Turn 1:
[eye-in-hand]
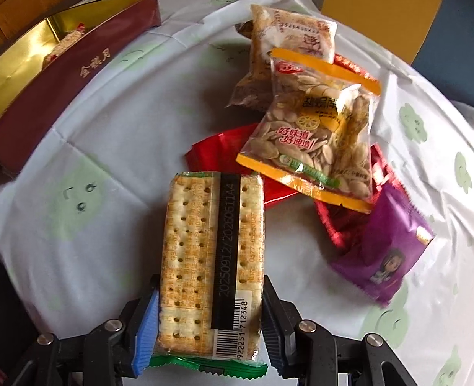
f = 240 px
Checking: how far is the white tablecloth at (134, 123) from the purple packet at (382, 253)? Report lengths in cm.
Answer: 18.9cm
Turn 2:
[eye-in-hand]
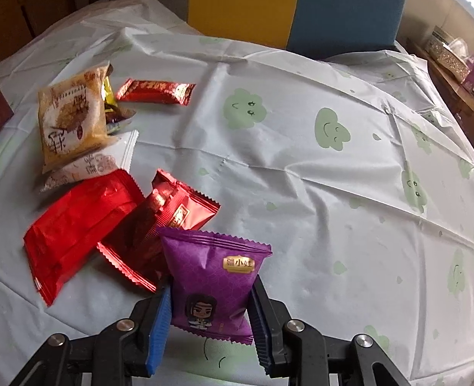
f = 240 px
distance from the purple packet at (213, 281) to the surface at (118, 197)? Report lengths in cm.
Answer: 10.4cm
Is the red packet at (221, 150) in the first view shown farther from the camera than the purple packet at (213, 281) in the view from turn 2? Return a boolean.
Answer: True
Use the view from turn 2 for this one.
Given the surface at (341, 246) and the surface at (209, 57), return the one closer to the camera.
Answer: The surface at (341, 246)
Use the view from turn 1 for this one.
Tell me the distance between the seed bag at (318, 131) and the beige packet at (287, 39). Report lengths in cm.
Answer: 8.1cm
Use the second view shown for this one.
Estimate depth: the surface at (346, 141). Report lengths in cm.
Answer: 23.5cm
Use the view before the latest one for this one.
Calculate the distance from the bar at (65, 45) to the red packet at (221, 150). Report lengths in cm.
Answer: 26.3cm
